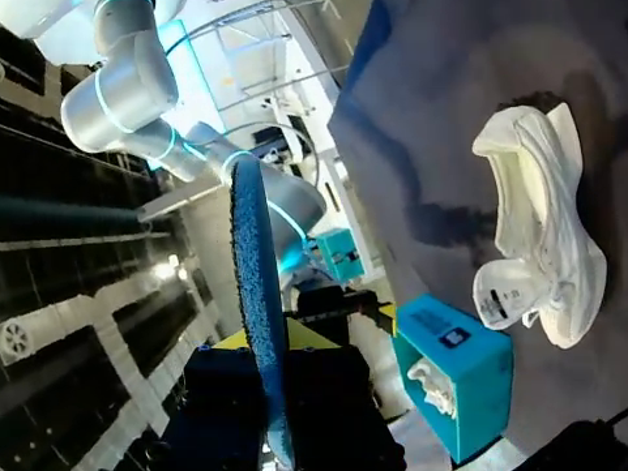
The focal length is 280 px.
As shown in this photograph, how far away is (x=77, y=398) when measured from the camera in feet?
7.43

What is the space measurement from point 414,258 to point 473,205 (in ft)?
1.14

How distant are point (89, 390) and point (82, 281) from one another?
1.91 meters

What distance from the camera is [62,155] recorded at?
140.43 inches

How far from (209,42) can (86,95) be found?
317.4 centimetres

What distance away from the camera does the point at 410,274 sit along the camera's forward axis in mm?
801

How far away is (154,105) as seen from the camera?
0.30m

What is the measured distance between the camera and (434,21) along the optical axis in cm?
27.4

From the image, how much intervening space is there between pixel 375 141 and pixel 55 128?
20.435ft

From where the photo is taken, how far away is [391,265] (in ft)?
3.14

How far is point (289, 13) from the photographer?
7.885ft

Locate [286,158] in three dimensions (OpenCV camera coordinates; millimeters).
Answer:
(-436, -1258, 4384)

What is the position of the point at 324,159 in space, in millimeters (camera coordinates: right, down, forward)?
(64, -427, 1527)

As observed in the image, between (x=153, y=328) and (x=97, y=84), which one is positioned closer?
(x=97, y=84)

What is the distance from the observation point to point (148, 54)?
272mm

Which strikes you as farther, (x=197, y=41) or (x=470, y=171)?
(x=197, y=41)

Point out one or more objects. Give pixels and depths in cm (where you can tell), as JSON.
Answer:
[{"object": "shoe", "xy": [542, 222]}, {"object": "insole", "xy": [252, 287], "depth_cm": 6.8}]

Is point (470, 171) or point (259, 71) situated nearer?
point (470, 171)
